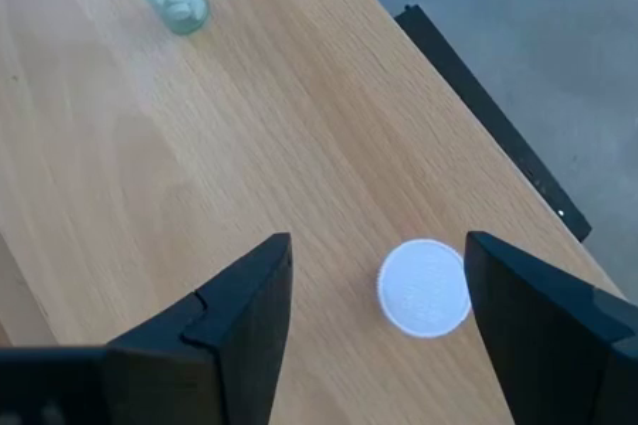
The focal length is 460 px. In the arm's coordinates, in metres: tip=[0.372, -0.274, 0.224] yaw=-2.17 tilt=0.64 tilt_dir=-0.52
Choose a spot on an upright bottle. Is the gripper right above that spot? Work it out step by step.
Upright bottle: pixel (424, 289)
Going straight down, the gripper lands at: (385, 258)
Offset right in the image ≈ 0.011 m
Offset up in the image ≈ -0.008 m
Image right, in the arm's axes = (cos(yaw), sin(yaw)) = (cos(-2.17), sin(-2.17)) = (-0.564, -0.826)
Image up, in the arm's axes = (-sin(yaw), cos(yaw)) = (0.826, -0.564)
Move = offset right × image right + offset up × image up = 0.011 × (-0.564, -0.826) + (-0.008) × (0.826, -0.564) = (-0.013, -0.005) m
Target = tip + move = (0.372, -0.274) + (-0.013, -0.005) = (0.359, -0.279) m
Distance to move = √((-0.013)² + (-0.005)²) = 0.014 m
Lined up (within 0.02 m)? 0.014 < 0.02, so yes
